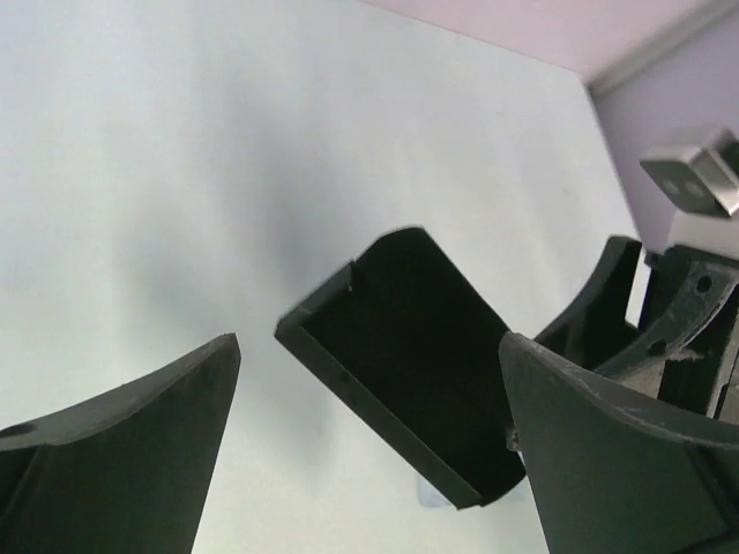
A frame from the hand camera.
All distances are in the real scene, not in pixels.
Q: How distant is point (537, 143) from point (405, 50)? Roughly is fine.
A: 24 cm
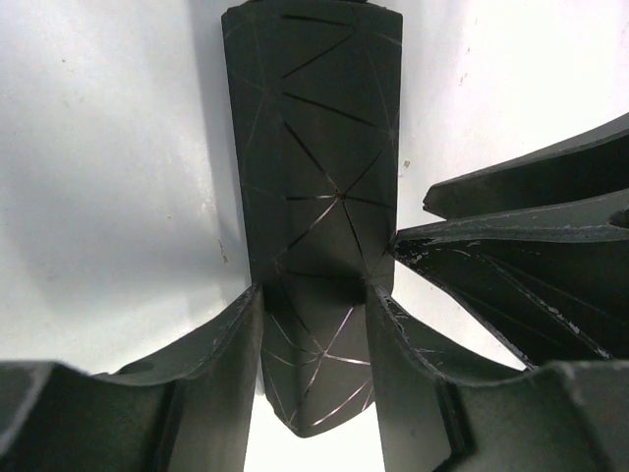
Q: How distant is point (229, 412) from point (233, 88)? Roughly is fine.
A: 10 cm
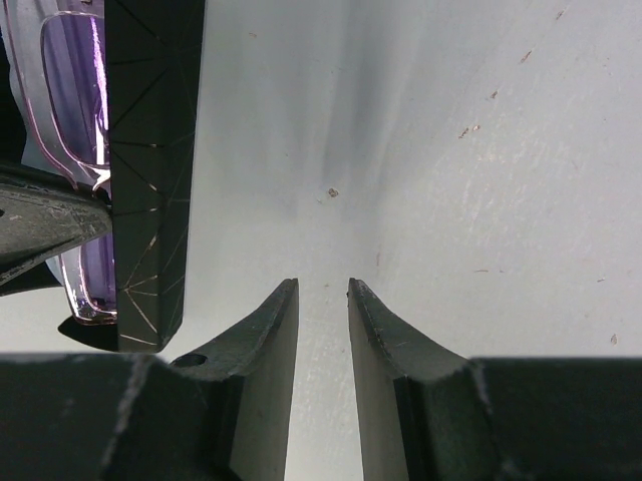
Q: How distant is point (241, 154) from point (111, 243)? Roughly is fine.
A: 8 cm
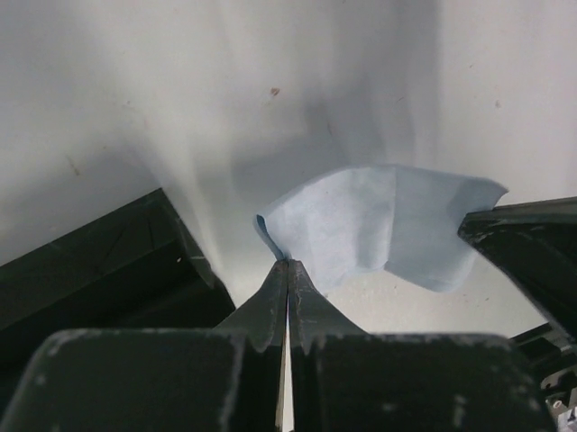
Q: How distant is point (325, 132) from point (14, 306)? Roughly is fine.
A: 17 cm
